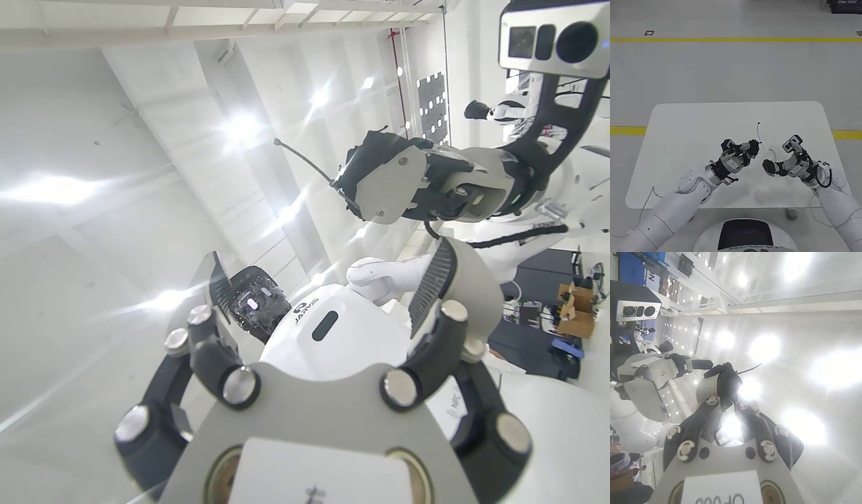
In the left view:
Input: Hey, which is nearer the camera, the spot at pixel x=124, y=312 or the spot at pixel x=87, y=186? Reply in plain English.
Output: The spot at pixel x=87, y=186, it seems.
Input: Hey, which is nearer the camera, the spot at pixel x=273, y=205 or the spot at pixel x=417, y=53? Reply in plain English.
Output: The spot at pixel x=273, y=205, it seems.
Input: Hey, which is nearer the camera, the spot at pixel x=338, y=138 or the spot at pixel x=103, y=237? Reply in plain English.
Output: The spot at pixel x=103, y=237, it seems.
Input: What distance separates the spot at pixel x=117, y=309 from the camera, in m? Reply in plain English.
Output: Around 2.3 meters.
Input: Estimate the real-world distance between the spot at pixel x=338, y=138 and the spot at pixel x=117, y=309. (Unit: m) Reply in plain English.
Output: Around 4.3 meters, point to point.
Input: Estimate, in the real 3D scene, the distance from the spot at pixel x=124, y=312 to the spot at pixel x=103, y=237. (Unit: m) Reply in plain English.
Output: I'd say 0.8 meters.
